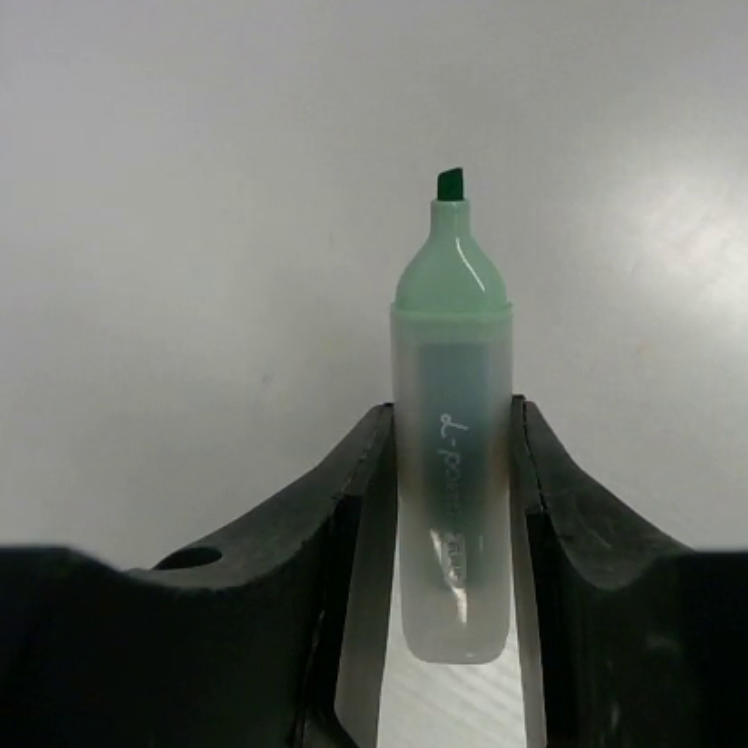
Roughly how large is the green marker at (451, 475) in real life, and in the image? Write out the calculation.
Physical span ≈ 10.5 cm
Opposite edges: (451, 171), (451, 661)
Span in the image = 661 - 171 = 490 px
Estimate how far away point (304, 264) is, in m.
0.22
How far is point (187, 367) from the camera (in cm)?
22.4
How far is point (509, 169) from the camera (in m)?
0.22
